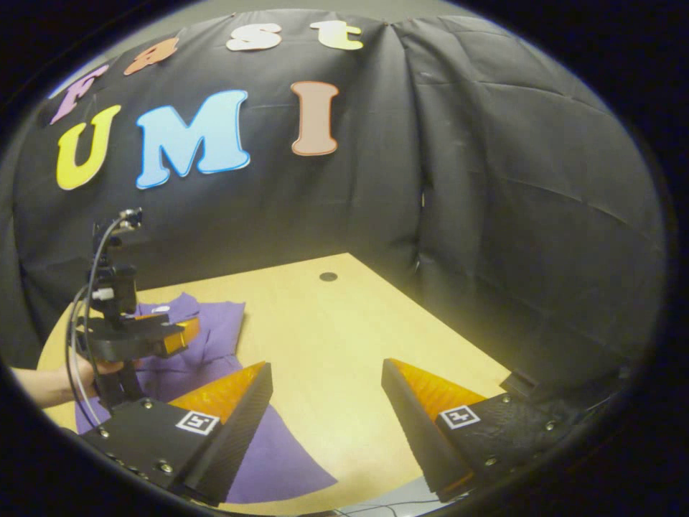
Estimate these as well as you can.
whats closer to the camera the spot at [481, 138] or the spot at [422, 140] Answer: the spot at [481, 138]
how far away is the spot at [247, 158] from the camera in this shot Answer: 53.7 centimetres
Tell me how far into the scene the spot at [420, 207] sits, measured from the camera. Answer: 76.1 centimetres
